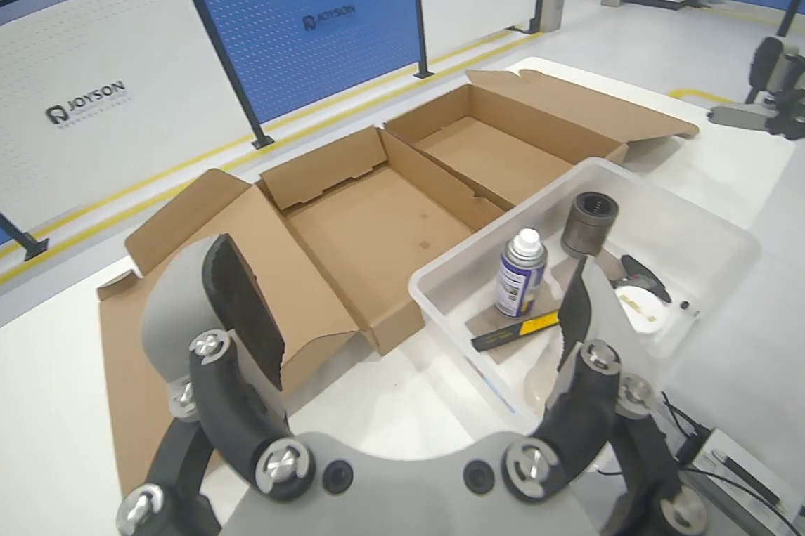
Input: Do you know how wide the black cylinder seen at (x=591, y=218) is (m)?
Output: 0.049 m
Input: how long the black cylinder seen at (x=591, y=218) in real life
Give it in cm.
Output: 8.3 cm
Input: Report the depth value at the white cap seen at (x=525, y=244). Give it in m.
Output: 0.307 m
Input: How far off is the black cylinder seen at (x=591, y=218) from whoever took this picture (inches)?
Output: 14.9 in
